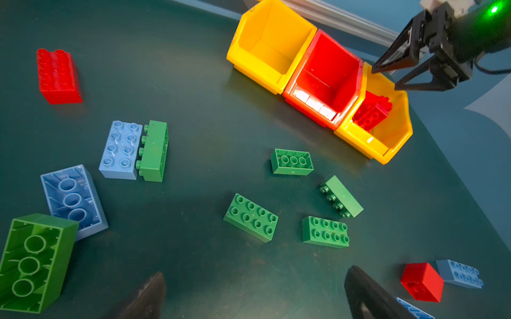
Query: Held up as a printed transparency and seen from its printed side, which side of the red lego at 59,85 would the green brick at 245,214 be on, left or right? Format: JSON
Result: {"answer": "right"}
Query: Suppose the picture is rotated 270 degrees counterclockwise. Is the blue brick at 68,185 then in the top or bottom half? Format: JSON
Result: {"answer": "top"}
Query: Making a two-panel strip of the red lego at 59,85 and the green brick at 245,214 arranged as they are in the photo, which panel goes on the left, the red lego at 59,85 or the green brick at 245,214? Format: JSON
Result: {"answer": "the red lego"}
